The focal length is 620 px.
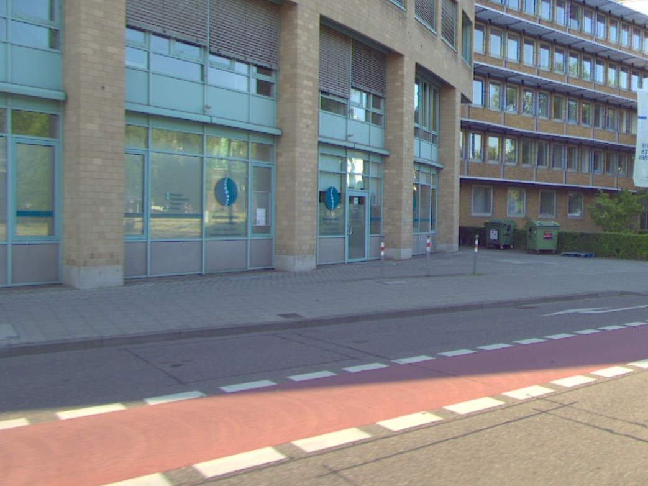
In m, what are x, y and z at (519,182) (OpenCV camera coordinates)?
(12.18, -3.61, 37.09)

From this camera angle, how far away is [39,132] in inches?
582

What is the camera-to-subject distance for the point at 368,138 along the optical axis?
20.3 meters

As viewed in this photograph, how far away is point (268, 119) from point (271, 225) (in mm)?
2724

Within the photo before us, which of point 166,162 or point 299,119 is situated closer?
point 166,162

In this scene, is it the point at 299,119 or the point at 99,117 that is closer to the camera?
the point at 99,117

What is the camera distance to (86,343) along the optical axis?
27.7 ft

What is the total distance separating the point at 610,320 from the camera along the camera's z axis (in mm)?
9921

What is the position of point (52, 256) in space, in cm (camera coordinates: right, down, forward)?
(-520, 25, 1293)

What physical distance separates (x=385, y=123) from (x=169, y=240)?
30.5 feet

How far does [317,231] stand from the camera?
59.9 feet

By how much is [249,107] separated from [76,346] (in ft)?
29.7

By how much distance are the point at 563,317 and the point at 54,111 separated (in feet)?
33.9

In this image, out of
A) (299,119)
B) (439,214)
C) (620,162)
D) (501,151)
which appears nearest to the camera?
(299,119)

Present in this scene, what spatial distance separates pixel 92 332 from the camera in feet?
28.7

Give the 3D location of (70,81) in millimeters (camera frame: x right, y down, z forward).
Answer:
(-4809, -2993, 12665)

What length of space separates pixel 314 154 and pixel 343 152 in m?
2.46

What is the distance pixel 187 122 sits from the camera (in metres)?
14.8

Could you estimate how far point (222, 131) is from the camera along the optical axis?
15.5 metres

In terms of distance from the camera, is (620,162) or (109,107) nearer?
(109,107)

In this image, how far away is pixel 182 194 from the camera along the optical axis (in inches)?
581

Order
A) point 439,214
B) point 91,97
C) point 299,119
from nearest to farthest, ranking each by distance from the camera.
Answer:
point 91,97 → point 299,119 → point 439,214

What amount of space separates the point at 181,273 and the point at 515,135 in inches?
1089
